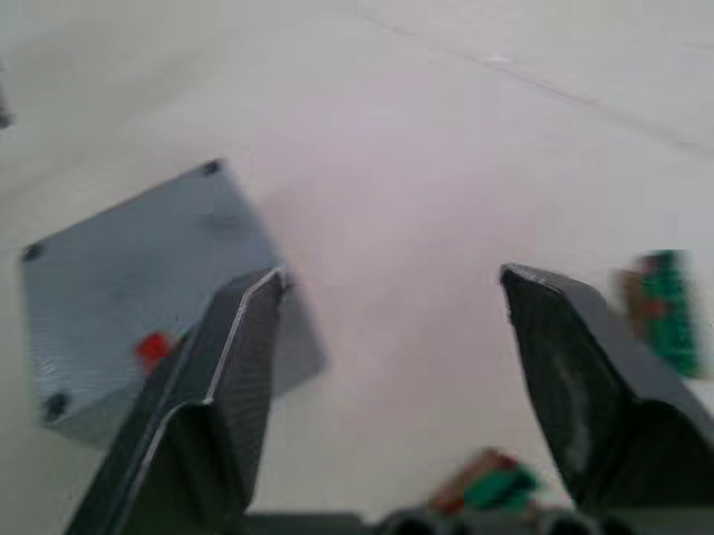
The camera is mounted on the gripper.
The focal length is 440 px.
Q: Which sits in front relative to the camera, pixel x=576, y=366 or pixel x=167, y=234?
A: pixel x=576, y=366
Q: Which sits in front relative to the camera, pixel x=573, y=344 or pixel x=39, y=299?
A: pixel x=573, y=344
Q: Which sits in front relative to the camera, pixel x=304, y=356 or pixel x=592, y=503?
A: pixel x=592, y=503
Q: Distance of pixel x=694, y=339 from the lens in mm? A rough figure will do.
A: ~150 millimetres
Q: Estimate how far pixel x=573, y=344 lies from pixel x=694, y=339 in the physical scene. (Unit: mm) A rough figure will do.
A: ~118 millimetres
